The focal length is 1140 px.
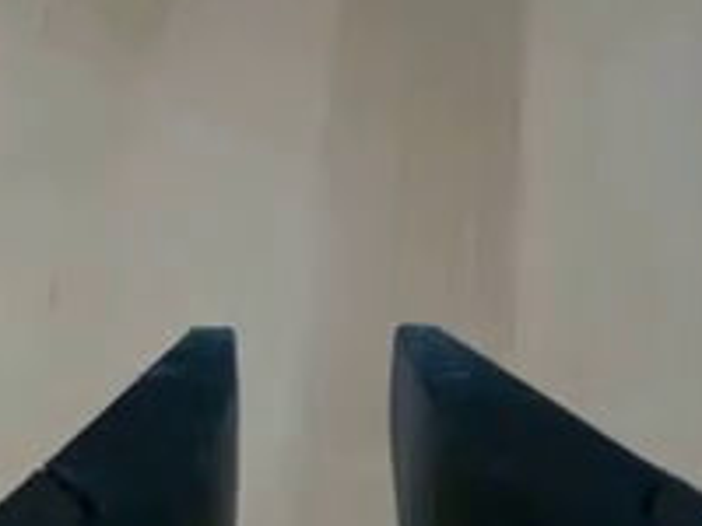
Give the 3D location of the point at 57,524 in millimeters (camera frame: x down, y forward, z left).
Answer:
(15, 66, 17)

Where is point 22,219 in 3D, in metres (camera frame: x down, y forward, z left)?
(-0.011, 0.272, 0.081)

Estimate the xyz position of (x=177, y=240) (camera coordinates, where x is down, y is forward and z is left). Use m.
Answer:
(-0.006, 0.273, 0.043)

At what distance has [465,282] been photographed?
0.273 metres

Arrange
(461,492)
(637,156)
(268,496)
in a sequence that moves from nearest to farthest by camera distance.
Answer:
(461,492) → (268,496) → (637,156)

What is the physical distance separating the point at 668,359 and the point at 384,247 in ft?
0.221

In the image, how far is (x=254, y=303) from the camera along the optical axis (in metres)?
0.270

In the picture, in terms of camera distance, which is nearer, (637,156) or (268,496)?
(268,496)

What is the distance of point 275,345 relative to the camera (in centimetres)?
26.7

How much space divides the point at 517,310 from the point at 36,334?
0.112 meters

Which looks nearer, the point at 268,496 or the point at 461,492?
the point at 461,492

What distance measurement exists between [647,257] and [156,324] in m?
0.115

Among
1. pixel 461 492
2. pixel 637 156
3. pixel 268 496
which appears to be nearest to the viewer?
pixel 461 492

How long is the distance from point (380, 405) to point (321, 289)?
0.030m

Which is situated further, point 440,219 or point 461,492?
point 440,219

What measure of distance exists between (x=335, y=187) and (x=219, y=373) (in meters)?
0.186

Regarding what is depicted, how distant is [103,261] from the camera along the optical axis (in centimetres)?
27.1

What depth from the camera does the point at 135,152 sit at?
0.912 feet

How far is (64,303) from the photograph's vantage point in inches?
10.54

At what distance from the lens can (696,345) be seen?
0.271 meters

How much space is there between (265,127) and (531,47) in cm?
6.9

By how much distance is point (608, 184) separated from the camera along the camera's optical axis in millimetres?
280

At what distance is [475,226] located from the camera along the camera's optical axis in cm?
27.6
